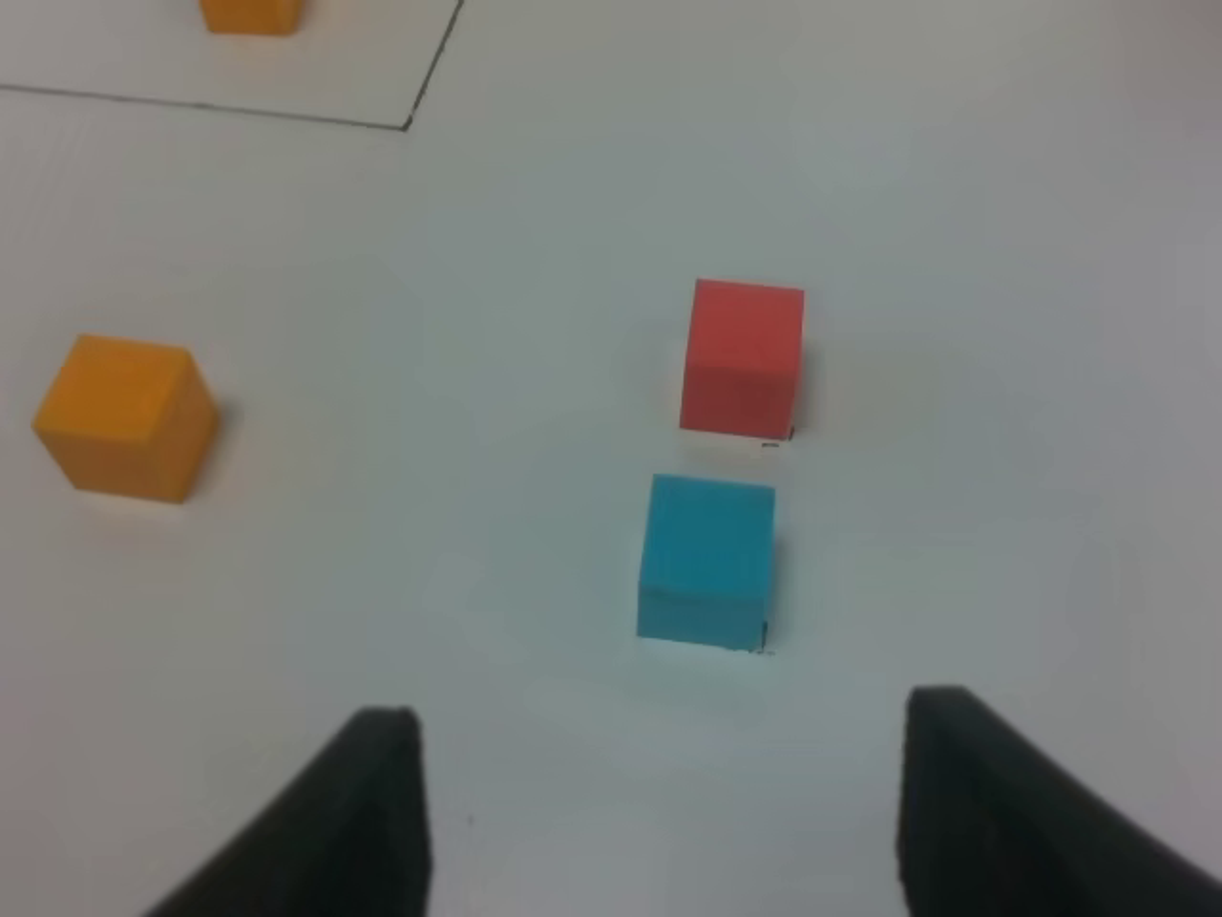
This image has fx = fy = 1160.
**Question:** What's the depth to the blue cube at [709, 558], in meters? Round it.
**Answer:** The camera is 0.37 meters from the blue cube at [709, 558].

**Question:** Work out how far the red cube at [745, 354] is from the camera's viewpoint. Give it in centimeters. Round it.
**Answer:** 41 centimeters.

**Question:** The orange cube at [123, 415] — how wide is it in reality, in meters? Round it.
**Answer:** 0.06 meters

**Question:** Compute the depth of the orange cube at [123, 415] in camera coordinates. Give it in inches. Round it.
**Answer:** Close to 16 inches.

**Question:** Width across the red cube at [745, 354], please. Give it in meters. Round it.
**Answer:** My estimate is 0.04 meters.

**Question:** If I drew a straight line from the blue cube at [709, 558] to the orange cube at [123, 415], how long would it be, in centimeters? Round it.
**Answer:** Best guess: 20 centimeters.

